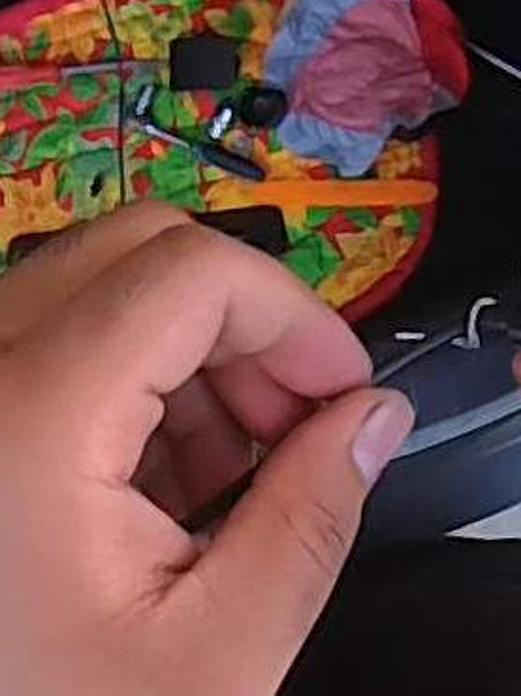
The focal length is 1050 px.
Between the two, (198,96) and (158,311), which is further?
(198,96)

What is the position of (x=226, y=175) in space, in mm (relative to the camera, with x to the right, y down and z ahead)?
(-29, -144, 895)

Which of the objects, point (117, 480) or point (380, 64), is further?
point (380, 64)

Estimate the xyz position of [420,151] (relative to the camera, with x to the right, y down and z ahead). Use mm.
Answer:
(129, -158, 866)

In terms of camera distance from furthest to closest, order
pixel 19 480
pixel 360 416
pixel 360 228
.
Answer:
1. pixel 360 228
2. pixel 360 416
3. pixel 19 480

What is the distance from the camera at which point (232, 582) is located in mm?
174

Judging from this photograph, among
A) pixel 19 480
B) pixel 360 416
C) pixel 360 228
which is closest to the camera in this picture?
pixel 19 480

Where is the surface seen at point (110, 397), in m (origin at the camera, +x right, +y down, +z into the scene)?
(-0.023, 0.008, 0.160)

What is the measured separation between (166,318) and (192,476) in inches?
2.32

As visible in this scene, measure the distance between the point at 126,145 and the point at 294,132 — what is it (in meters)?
0.144

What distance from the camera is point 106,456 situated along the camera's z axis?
6.32 inches

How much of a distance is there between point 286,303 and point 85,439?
0.045 m

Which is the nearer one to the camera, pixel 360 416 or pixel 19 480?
pixel 19 480

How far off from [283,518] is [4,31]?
0.852 metres

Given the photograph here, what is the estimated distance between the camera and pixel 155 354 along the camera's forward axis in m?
0.165

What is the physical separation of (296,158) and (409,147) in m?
0.093

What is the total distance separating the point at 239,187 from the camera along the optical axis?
890mm

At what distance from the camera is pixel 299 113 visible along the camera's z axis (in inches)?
34.57

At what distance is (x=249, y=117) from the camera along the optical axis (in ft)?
2.914

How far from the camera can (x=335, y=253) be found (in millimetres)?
857

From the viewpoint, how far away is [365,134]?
856 millimetres

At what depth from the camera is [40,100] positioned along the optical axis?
3.061 ft
